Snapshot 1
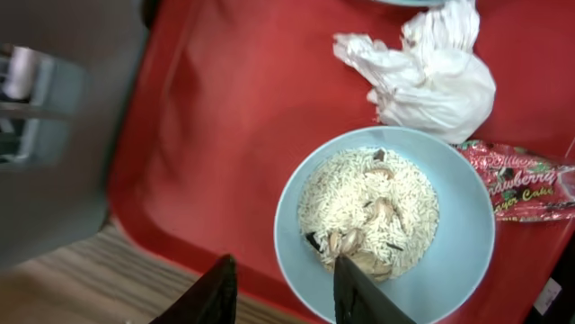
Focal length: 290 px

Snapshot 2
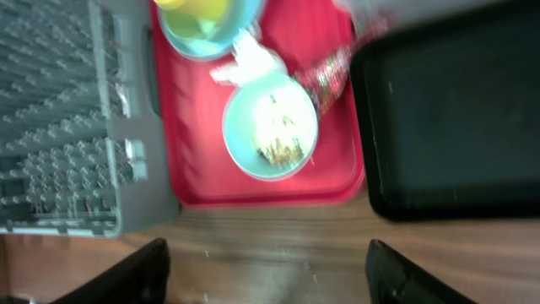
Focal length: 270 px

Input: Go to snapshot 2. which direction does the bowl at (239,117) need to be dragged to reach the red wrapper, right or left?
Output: right
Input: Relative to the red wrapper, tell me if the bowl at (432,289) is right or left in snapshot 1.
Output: left
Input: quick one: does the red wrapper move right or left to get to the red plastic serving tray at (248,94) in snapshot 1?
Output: left
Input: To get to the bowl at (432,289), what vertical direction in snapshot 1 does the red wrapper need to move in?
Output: down
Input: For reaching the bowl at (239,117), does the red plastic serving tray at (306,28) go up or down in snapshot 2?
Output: down
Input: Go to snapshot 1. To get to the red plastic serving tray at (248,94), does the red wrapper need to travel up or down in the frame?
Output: up
